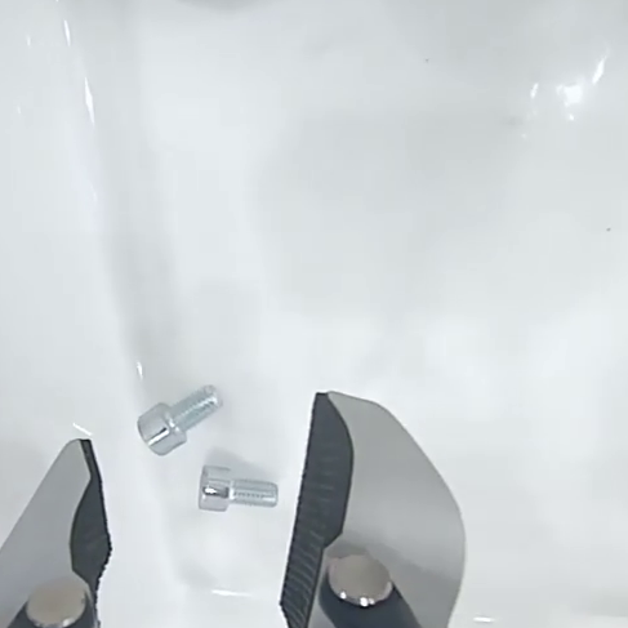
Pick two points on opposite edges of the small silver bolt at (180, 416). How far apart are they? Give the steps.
Actual span: about 2.6 cm
Edge pixels: (143, 441), (217, 392)
Span in the image = sqrt((217 - 143)^2 + (441 - 392)^2) = 89 px
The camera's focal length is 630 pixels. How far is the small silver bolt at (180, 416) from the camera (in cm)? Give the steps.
Distance = focal length * actual span / span in the image = 630 * 2.6 / 89 = 18.4 cm
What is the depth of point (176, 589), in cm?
21.5
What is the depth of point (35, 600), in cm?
8.5
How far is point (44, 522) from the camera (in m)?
0.10
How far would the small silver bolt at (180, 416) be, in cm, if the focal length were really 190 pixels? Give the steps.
Distance = focal length * actual span / span in the image = 190 * 2.6 / 89 = 5.6 cm
